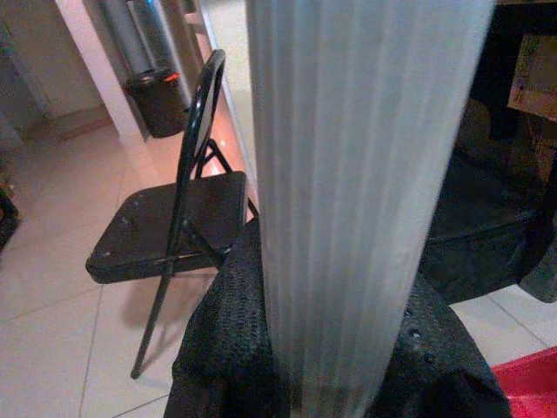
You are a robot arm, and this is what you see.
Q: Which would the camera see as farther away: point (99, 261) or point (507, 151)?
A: point (507, 151)
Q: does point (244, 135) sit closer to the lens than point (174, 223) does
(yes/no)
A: no
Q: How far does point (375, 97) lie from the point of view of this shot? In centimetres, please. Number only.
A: 4.9
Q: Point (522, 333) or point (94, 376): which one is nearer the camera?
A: point (522, 333)
